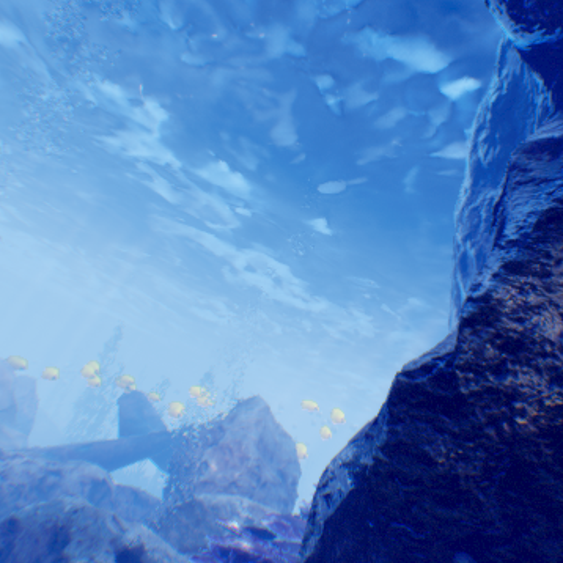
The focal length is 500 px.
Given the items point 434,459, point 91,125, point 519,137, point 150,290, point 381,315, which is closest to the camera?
point 434,459

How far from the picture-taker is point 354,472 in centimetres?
441

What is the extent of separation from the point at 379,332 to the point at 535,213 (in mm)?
28706

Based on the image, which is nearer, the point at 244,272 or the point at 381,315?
the point at 381,315

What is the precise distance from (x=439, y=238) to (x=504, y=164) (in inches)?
404

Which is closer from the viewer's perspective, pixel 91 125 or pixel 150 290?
pixel 91 125

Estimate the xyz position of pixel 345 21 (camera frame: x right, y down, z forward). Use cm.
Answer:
(143, -587, 1051)

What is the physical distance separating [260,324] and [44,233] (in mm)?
18066

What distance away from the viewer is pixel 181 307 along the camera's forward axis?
4812 cm

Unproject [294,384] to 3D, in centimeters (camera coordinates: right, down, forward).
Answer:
(217, 1250, 6672)

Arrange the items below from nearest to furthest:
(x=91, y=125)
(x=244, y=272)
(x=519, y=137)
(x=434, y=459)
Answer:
(x=434, y=459), (x=519, y=137), (x=91, y=125), (x=244, y=272)

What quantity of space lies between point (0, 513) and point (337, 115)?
38.0ft

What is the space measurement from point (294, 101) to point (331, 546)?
11.9 m

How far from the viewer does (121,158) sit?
22.4 meters

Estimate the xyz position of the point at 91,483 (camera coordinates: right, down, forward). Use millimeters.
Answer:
(-4114, 4373, 12768)

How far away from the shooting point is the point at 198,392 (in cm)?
2030

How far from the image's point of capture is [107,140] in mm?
21333

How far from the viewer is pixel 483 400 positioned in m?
3.47

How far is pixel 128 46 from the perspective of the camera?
48.2 ft

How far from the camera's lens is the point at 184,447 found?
40.6 feet

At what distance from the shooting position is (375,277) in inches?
935

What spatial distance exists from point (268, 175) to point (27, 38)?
29.2ft

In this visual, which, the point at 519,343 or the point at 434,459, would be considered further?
the point at 434,459
